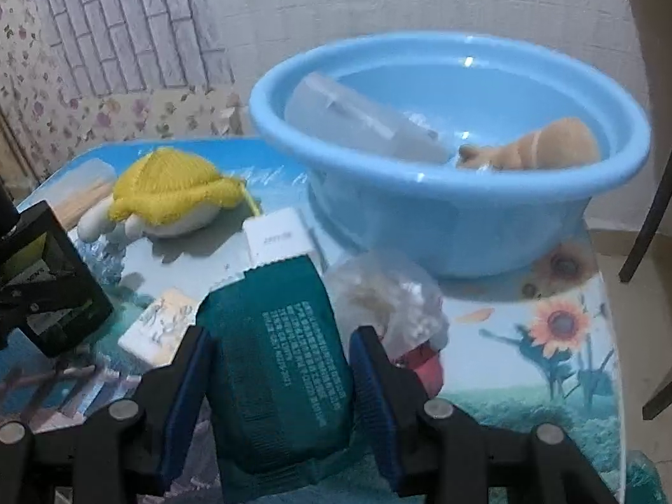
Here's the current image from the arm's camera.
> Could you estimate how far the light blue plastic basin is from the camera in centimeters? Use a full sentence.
The distance from the camera to the light blue plastic basin is 16.1 cm.
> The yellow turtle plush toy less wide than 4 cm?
No
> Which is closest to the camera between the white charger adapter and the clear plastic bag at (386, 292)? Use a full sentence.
Comparing the white charger adapter and the clear plastic bag at (386, 292), the smaller distance from the camera belongs to the clear plastic bag.
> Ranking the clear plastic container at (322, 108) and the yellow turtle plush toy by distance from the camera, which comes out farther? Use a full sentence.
Looking at the clear plastic container at (322, 108) and the yellow turtle plush toy, the one further back is the yellow turtle plush toy.
